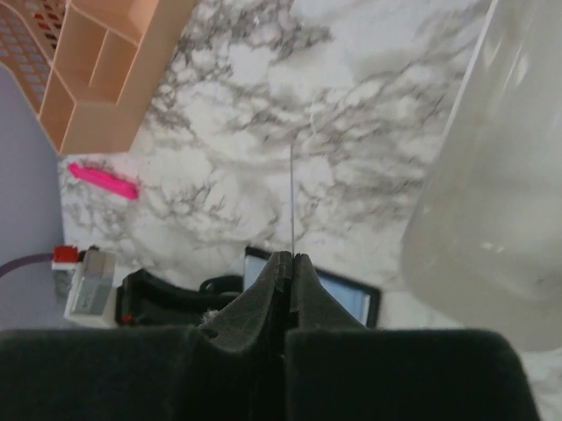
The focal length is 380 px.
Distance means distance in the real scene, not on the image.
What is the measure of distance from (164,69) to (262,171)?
188 millimetres

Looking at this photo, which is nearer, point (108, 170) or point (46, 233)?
point (108, 170)

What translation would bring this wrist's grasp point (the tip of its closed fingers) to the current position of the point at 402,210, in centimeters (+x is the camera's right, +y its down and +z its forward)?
(9.5, -1.9, 15.8)

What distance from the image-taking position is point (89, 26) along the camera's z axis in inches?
16.65

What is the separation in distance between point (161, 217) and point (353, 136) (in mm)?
303

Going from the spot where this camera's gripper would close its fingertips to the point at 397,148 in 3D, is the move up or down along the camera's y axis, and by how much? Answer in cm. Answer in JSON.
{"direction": "up", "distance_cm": 7.0}

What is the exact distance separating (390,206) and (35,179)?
2.146ft

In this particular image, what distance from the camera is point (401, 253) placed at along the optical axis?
0.996 ft

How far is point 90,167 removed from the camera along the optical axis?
24.14 inches

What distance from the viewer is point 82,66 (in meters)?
0.453

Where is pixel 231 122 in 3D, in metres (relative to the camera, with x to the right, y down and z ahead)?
(-0.052, -0.094, 0.411)

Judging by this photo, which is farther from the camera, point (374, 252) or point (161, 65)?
point (161, 65)

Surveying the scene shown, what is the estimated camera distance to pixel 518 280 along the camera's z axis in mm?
260

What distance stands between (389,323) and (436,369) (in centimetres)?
32.3

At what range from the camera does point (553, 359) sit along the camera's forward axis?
9.97 inches

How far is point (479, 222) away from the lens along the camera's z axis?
0.271 metres

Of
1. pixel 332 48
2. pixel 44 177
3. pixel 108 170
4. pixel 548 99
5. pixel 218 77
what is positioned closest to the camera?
pixel 548 99

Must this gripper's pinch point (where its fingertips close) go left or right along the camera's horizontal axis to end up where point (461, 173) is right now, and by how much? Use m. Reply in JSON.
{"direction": "right", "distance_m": 0.129}

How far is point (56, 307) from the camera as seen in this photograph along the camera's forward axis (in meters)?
0.776

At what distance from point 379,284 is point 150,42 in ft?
1.152

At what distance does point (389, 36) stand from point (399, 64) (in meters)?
0.024

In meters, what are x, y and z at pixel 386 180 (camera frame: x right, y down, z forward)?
(0.088, -0.025, 0.311)

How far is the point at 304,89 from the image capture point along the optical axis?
0.348 m

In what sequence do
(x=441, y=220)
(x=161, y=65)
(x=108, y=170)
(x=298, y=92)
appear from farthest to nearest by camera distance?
1. (x=108, y=170)
2. (x=161, y=65)
3. (x=298, y=92)
4. (x=441, y=220)

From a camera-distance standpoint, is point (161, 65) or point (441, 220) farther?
point (161, 65)

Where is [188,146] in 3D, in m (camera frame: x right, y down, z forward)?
(-0.109, -0.076, 0.461)

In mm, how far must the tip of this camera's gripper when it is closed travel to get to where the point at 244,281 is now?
294
